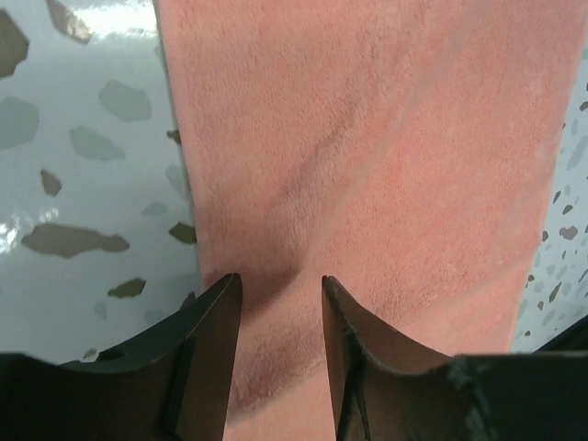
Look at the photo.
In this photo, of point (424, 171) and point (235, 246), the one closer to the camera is point (235, 246).
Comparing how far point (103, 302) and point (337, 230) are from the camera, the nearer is point (103, 302).
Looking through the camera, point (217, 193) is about 14.1 centimeters away.
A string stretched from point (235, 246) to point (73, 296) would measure 6.2 centimeters.
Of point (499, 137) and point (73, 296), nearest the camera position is point (73, 296).
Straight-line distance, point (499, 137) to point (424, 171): 6.0 centimeters.
